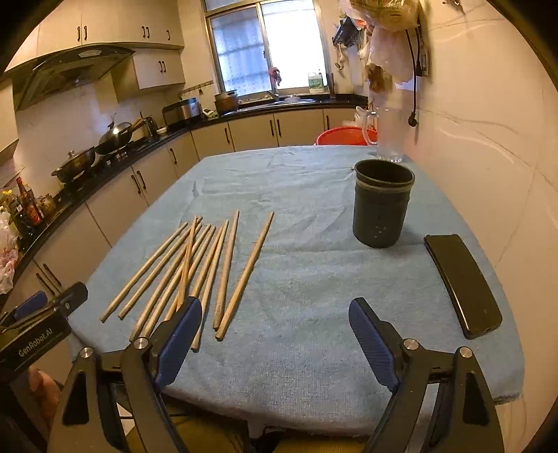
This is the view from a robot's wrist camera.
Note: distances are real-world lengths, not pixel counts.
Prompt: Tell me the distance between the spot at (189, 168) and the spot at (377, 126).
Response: 1.519 meters

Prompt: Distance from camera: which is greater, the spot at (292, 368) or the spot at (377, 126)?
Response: The spot at (377, 126)

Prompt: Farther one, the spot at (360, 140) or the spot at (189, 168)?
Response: The spot at (189, 168)

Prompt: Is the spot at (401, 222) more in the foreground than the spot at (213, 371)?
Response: No

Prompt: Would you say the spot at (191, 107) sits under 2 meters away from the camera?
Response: Yes

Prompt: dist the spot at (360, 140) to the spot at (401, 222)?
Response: 0.897 meters

